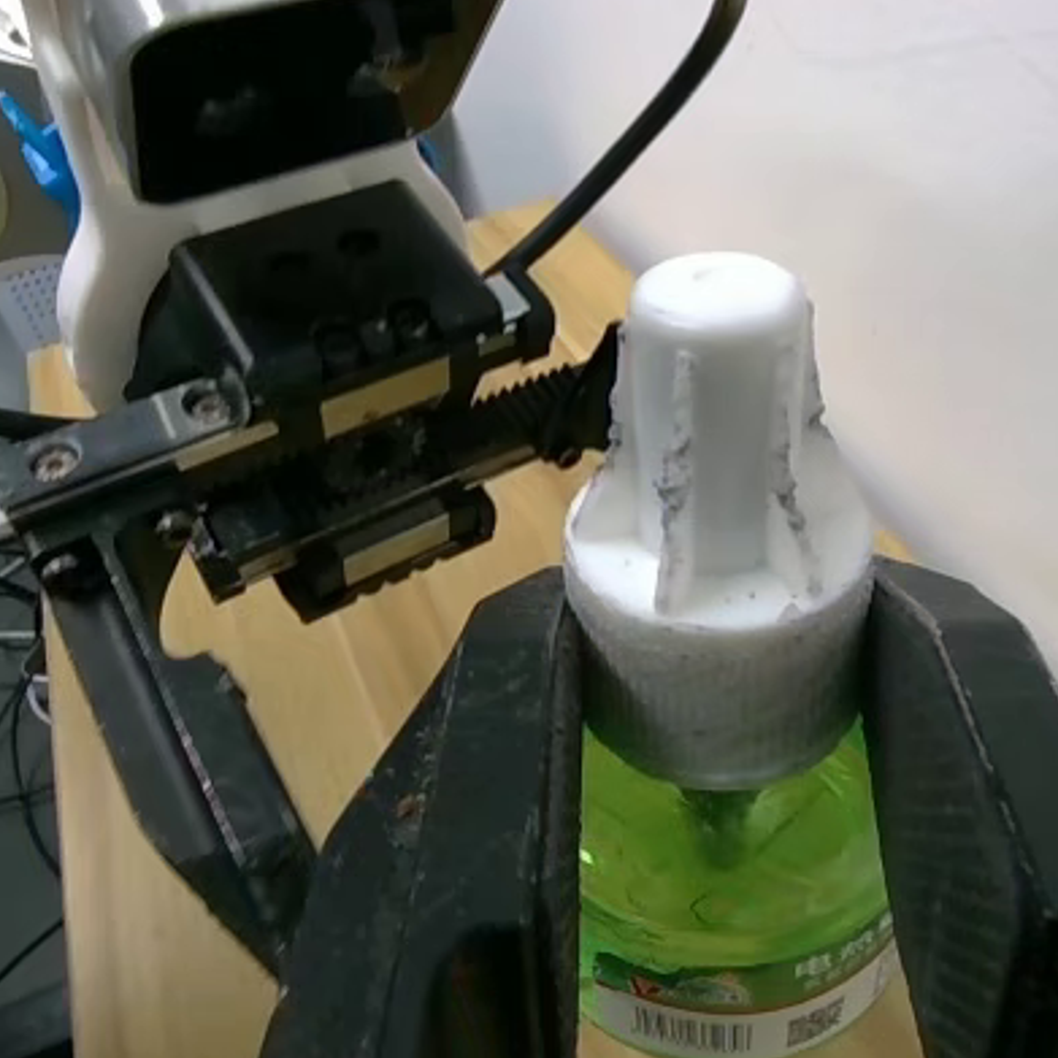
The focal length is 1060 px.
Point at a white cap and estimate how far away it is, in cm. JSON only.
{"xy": [718, 539], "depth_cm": 7.9}
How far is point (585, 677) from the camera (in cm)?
8.8
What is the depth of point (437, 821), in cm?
6.4
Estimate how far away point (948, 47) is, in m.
0.321
